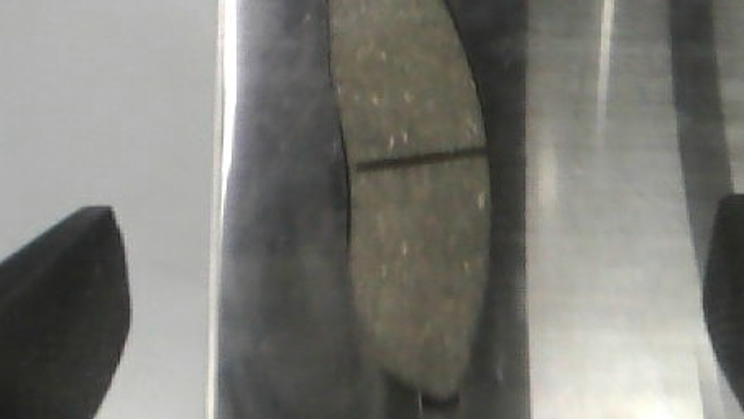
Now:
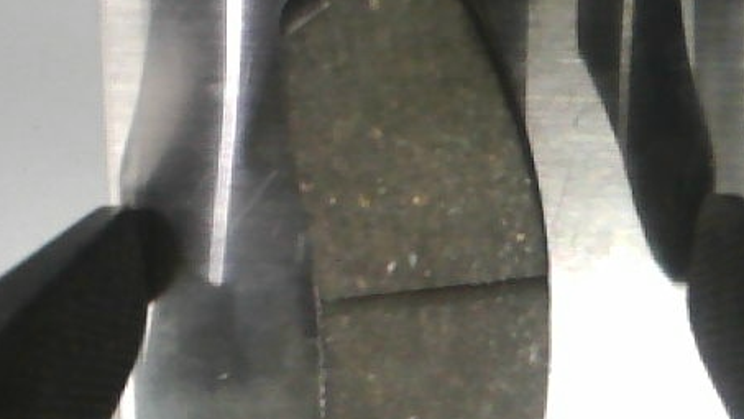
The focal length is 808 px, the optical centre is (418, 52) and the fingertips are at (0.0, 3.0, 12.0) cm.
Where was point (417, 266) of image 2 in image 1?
[408, 141]
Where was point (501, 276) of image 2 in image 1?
[459, 147]
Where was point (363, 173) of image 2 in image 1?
[375, 80]
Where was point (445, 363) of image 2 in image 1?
[426, 208]
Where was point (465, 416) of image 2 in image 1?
[439, 245]
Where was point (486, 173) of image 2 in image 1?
[448, 80]
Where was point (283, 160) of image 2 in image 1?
[323, 89]
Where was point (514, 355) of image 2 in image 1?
[469, 201]
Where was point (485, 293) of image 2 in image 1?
[449, 159]
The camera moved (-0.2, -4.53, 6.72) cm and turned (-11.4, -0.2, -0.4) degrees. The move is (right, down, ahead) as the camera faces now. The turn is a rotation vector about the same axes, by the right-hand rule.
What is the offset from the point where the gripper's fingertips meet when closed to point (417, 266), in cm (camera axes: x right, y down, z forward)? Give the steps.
Match in image 1: (408, 141)
Lens distortion: small
Corrected for the turn = (408, 141) rotated by (11.4, 0.2, 0.4) degrees = (411, -20)
Shift in y = -20 - 266 = -286 px
Pixels from centre = -20 - 52 = -72 px
Depth = (focal length · move down - pixels from centre · move ahead) / shift = (808 · (-4.53) - (-72) · 6.72) / (-286) = (-3660.24 - (-483.84)) / (-286) = -3176.4 / (-286) = 11.1 cm
Right of the camera = (x - centre x) · depth / focal length = (417 - 418) · 11.1 / 808 = 0.0 cm
Down from the camera = (y - centre y) · depth / focal length = (266 - 52) · 11.1 / 808 = 2.9 cm
From the fingertips = (right, down, depth) - fingertips = (0.0, 2.9, 11.1) - (0.0, 3.0, 12.0) = (0.0, -0.1, -0.9) cm
Is that point where the fingertips would close? yes
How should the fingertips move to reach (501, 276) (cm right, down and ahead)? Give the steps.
Match in image 1: (459, 147)
Lens distortion: small
Corrected for the turn = (459, 147) rotated by (11.4, 0.2, 0.4) degrees = (462, -14)
Shift in y = -14 - 276 = -290 px
Pixels from centre = -14 - 52 = -66 px
Depth = (focal length · move down - pixels from centre · move ahead) / shift = (808 · (-4.53) - (-66) · 6.72) / (-290) = (-3660.24 - (-443.52)) / (-290) = -3216.72 / (-290) = 11.1 cm
Right of the camera = (x - centre x) · depth / focal length = (501 - 418) · 11.1 / 808 = 1.1 cm
Down from the camera = (y - centre y) · depth / focal length = (276 - 52) · 11.1 / 808 = 3.1 cm
From the fingertips = (right, down, depth) - fingertips = (1.1, 3.1, 11.1) - (0.0, 3.0, 12.0) = (1.1, 0.1, -0.9) cm
Is that point where the fingertips would close? yes
